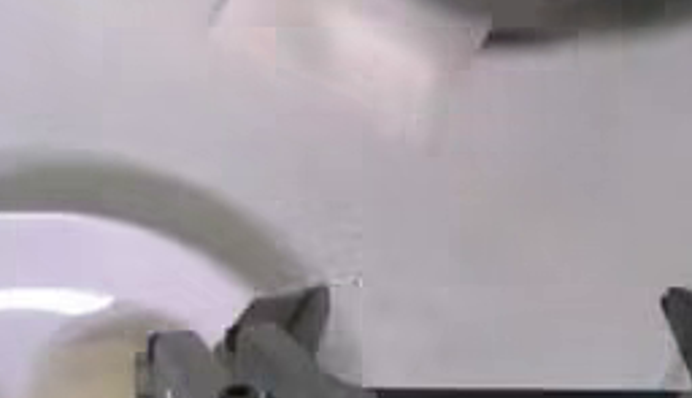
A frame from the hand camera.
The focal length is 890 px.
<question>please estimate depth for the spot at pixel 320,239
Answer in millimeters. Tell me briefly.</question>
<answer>That's 477 millimeters.</answer>
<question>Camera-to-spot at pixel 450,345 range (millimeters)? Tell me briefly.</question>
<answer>498 millimeters.</answer>
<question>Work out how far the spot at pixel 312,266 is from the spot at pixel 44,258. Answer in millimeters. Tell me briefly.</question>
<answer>Somewhere around 129 millimeters.</answer>
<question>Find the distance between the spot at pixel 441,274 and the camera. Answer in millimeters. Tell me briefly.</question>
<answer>It's 492 millimeters away.</answer>
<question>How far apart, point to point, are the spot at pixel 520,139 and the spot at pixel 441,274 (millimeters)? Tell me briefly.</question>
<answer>Best guess: 87 millimeters.</answer>
